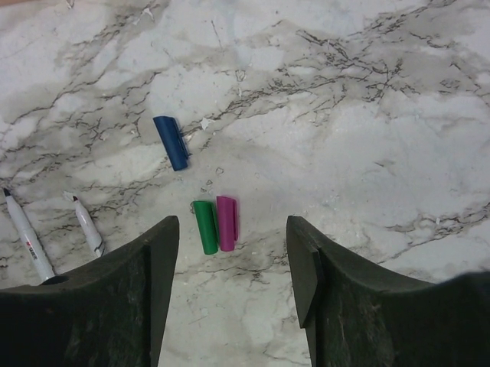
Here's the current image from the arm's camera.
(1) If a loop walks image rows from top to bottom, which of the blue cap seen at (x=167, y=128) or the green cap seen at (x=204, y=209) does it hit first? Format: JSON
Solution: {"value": "the blue cap"}
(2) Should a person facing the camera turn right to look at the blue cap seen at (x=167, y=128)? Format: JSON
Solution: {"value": "yes"}
